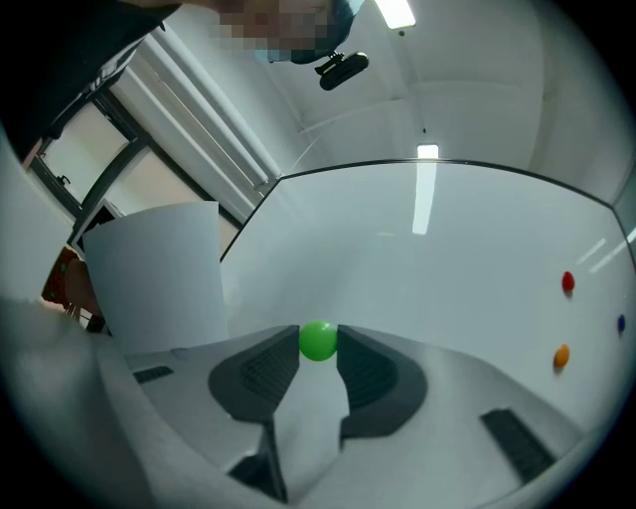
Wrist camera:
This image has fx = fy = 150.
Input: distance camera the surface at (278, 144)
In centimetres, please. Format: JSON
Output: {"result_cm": 164.1}
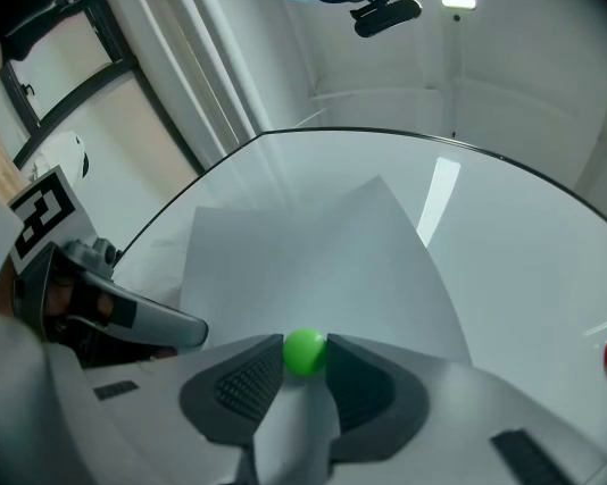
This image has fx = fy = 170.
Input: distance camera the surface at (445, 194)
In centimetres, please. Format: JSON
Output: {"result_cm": 16.0}
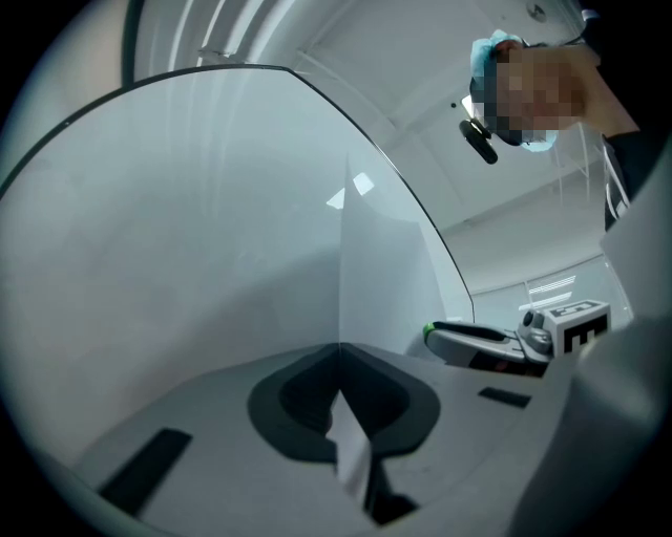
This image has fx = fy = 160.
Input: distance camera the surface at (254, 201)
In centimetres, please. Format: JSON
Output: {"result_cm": 12.6}
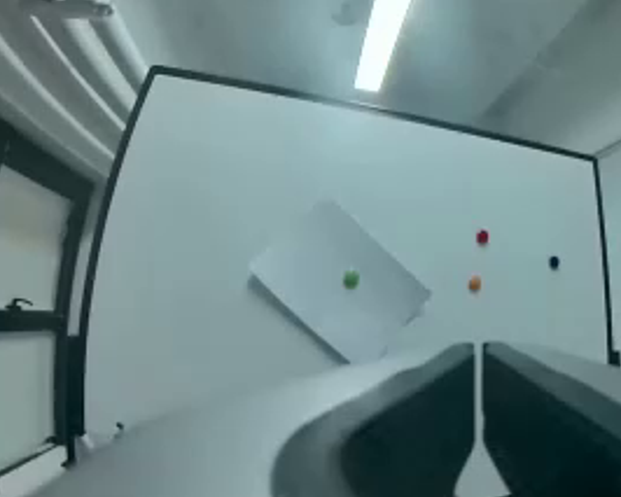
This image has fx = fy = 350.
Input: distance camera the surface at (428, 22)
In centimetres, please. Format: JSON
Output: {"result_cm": 234.6}
